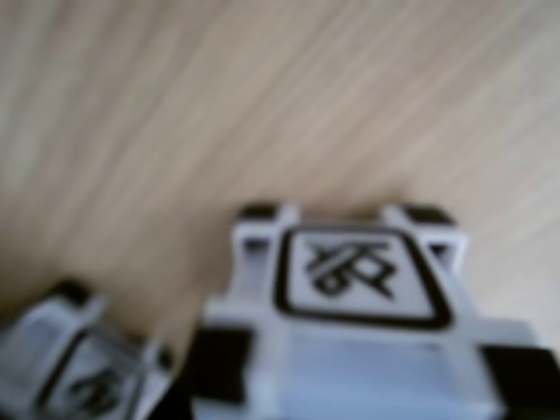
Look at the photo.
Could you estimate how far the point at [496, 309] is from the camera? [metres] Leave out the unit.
0.113
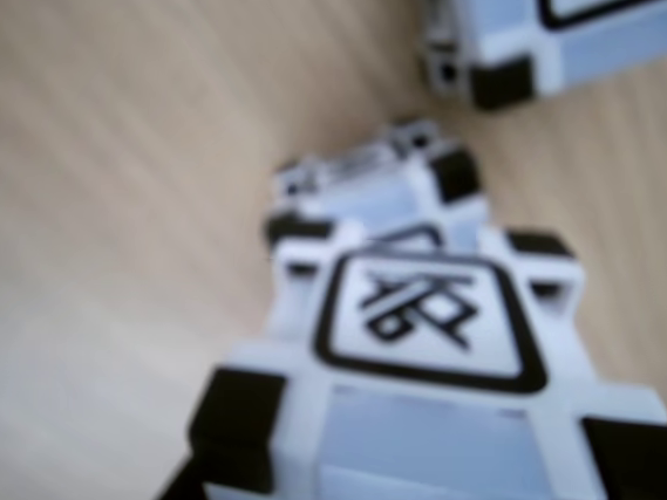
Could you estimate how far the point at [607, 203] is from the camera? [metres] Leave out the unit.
0.144
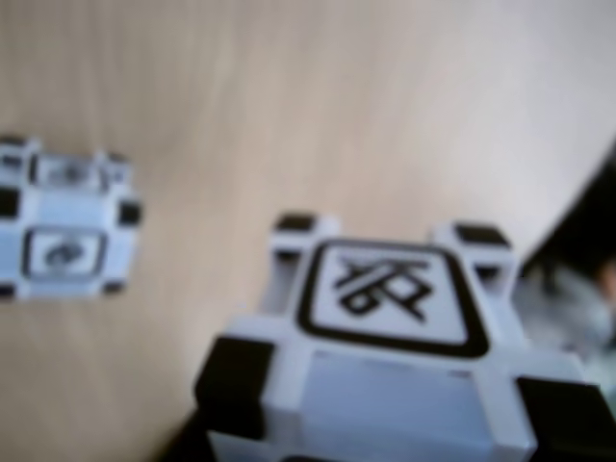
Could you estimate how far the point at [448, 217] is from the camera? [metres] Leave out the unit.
0.175
